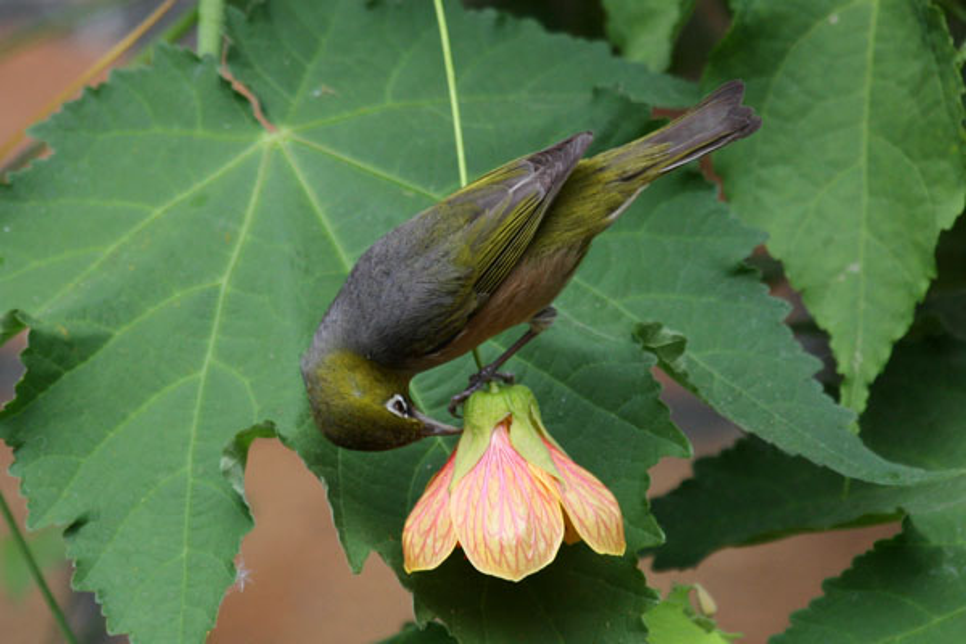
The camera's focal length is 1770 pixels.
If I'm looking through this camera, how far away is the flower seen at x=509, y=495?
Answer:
Somewhere near 34.7 centimetres.
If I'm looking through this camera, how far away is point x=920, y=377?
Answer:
Somewhere near 45.6 centimetres.
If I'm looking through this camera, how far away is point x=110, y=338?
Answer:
Somewhere near 41.0 centimetres.
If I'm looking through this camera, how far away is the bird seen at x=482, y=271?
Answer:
Somewhere near 39.4 centimetres.
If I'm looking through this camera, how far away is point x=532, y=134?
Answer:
Somewhere near 44.0 centimetres.
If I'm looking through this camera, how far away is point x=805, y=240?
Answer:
Somewhere near 42.1 centimetres.
